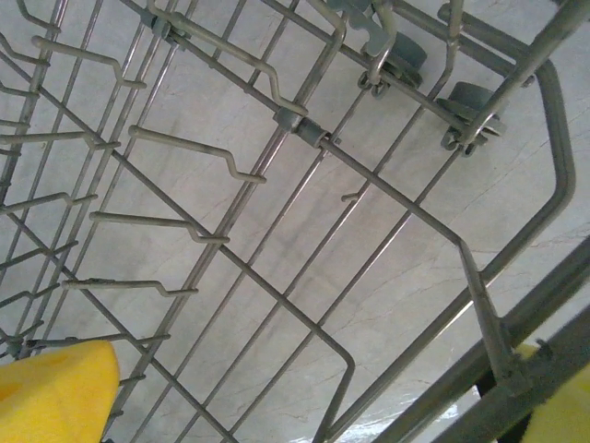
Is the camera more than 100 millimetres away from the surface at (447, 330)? Yes
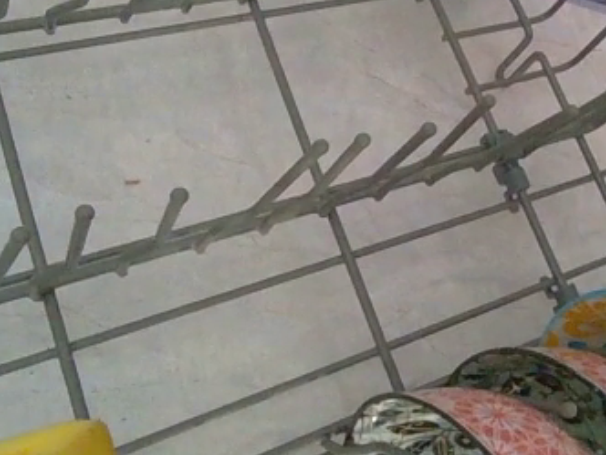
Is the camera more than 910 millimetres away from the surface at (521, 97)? No
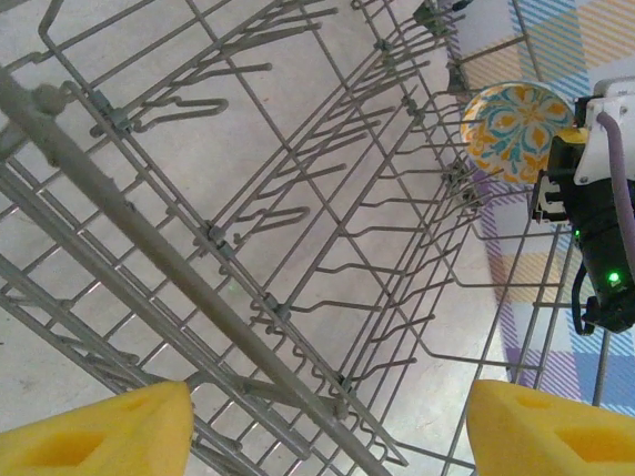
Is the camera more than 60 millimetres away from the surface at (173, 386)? Yes
